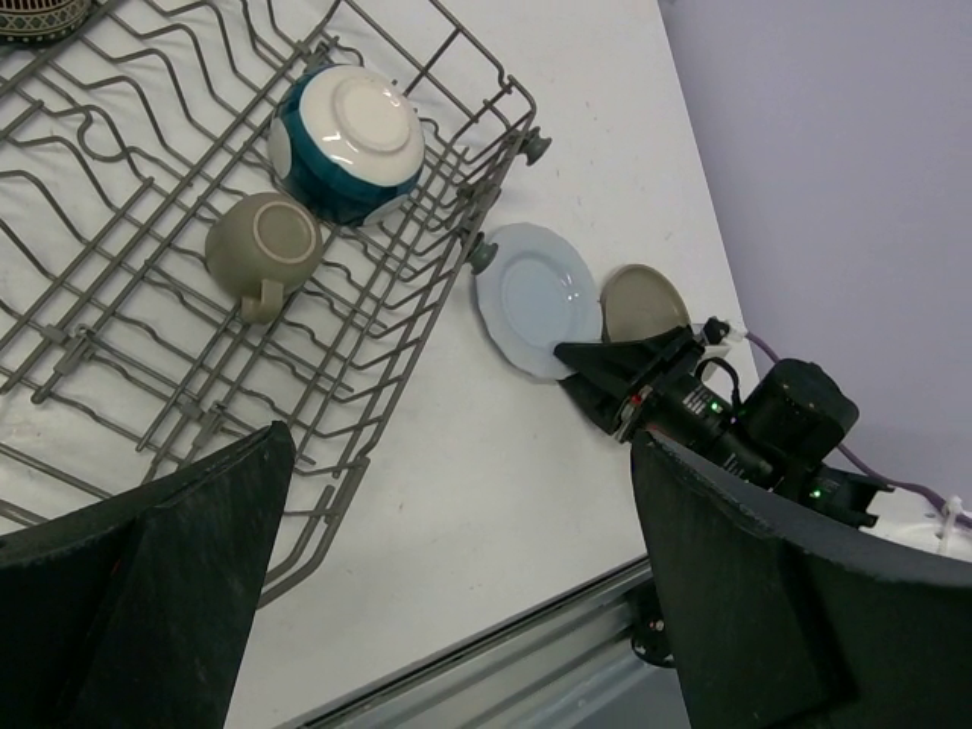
Measured from the camera, what are the coordinates of the mug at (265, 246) along x right, y down, z forward? Please use millimetres. Answer: (-132, -73, 357)
